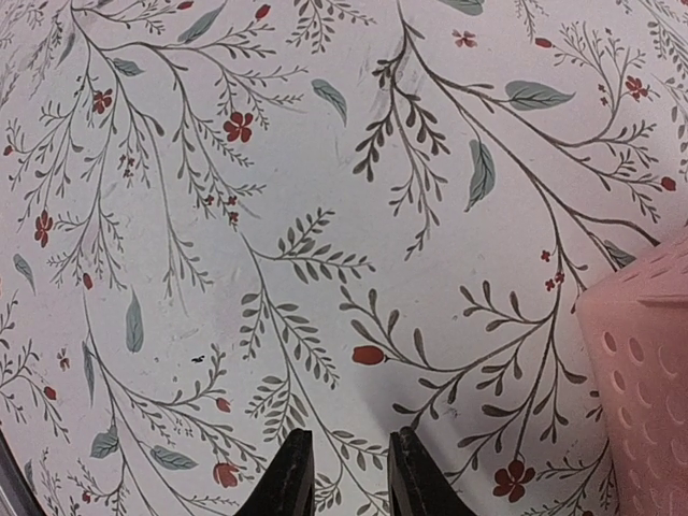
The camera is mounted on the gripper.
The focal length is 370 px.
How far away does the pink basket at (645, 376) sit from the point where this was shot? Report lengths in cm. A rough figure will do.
8 centimeters.
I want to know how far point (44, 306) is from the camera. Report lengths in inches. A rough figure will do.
6 inches.
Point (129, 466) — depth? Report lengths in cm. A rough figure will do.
13 centimeters.
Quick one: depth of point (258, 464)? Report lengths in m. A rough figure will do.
0.13 meters.
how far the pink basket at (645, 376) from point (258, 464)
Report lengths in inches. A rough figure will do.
5 inches.
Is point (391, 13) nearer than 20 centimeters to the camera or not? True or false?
True.
